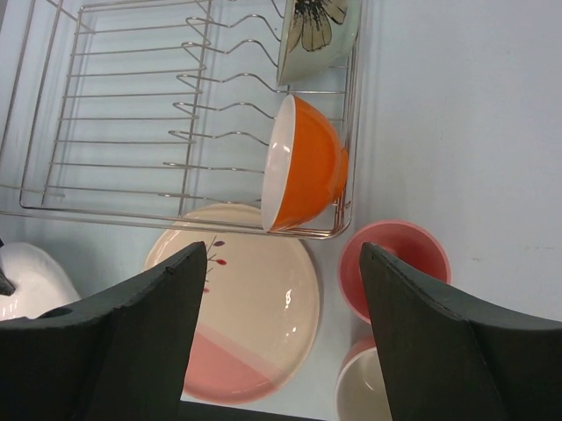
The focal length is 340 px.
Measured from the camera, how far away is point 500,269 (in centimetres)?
31.7

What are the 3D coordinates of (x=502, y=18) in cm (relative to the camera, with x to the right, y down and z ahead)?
(22.9, -19.1, 35.3)

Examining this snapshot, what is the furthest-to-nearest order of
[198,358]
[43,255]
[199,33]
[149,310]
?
[199,33]
[43,255]
[198,358]
[149,310]

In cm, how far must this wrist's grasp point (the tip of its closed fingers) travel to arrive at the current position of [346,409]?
17.2

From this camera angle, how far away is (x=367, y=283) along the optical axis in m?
0.137

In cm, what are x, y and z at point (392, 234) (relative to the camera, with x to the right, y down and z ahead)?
(9.0, 2.5, 27.8)

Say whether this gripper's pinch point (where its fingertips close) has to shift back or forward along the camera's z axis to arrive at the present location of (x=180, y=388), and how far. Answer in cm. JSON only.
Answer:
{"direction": "back", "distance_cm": 3.5}

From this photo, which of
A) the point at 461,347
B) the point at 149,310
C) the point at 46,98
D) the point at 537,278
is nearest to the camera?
the point at 461,347

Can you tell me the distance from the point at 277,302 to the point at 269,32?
0.313 meters

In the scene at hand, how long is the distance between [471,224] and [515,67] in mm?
165

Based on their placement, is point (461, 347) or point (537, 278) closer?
point (461, 347)

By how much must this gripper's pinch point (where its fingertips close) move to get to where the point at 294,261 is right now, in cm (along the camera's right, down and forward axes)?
(1.4, 4.3, 20.6)

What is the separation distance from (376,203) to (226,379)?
23.9 cm

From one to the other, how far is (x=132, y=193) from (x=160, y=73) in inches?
6.18

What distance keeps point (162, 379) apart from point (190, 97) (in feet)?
1.245

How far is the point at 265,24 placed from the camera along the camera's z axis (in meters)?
0.415

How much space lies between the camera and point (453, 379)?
6.7 centimetres

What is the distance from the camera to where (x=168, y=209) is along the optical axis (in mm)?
405

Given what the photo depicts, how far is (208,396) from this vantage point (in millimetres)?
349

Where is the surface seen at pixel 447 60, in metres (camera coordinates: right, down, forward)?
(0.174, -0.150, 0.359)

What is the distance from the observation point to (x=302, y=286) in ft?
1.146

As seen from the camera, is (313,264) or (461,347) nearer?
(461,347)

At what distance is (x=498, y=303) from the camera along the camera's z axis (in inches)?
12.32

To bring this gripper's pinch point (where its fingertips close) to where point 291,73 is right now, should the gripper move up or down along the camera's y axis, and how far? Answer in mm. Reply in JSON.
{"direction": "up", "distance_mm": 129}

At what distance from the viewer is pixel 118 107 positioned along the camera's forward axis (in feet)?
1.459

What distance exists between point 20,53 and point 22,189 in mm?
209

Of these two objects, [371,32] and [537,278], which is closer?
[537,278]
